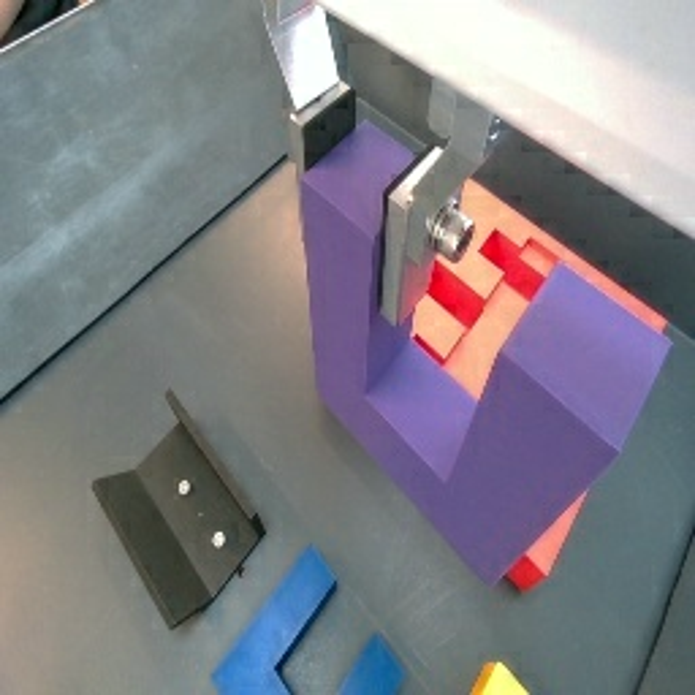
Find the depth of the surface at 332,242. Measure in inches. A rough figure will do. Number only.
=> 5
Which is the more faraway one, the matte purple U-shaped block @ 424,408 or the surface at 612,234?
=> surface at 612,234
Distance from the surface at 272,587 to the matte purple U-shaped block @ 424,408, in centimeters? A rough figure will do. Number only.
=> 25
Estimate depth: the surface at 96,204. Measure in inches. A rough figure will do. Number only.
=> 18
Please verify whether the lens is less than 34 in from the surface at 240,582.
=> Yes
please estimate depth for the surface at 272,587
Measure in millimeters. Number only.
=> 354
